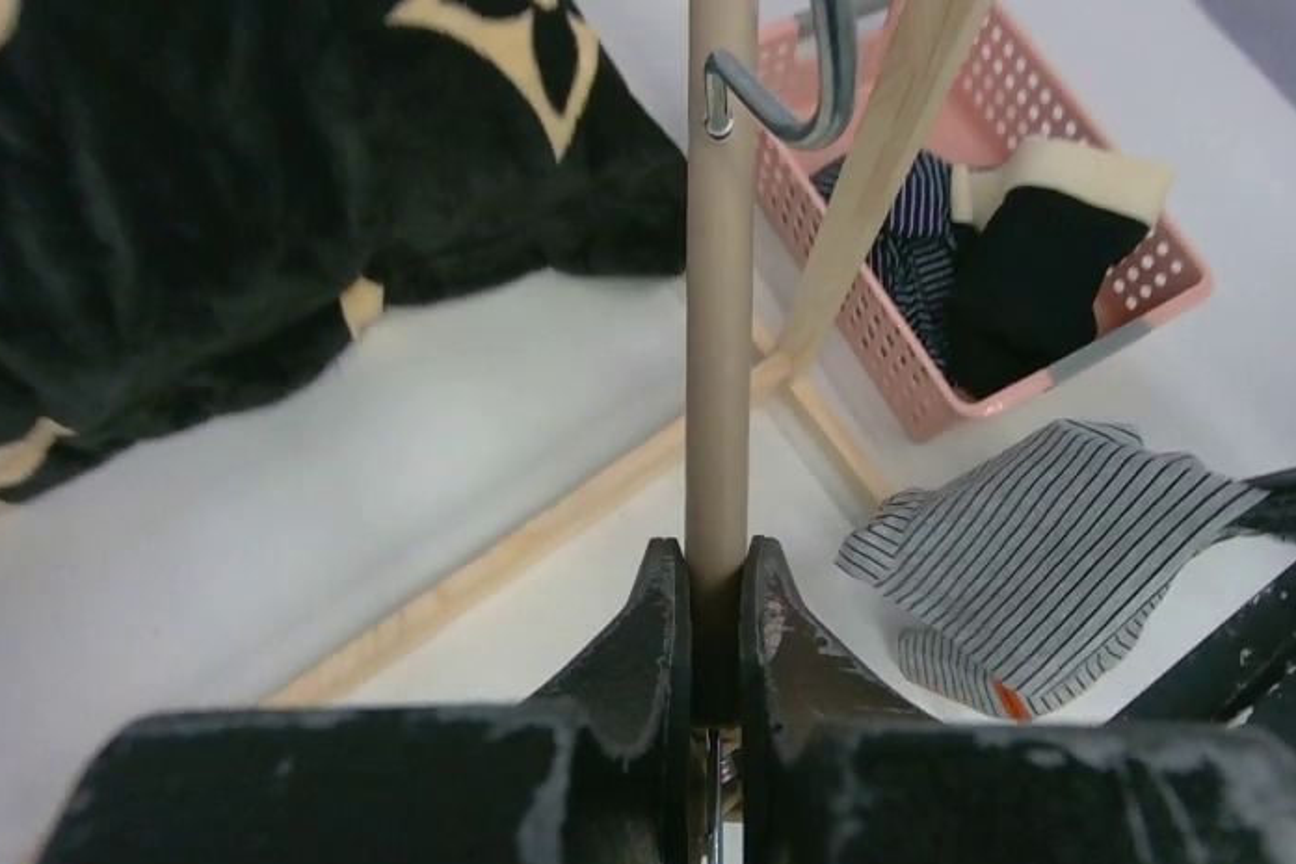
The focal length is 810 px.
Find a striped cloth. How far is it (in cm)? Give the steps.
Location: (1029, 556)
Endpoints: (979, 467), (1135, 639)
Span in the image = √((1135 − 979)² + (639 − 467)²) = 232 px
Actual span ≈ 9.4 cm
Distance = focal length × actual span / span in the image = 810 × 9.4 / 232 = 32.8 cm
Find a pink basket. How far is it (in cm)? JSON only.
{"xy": [1012, 101], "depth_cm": 58.0}
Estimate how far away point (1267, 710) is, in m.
0.501
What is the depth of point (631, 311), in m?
0.537
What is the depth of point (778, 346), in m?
0.478
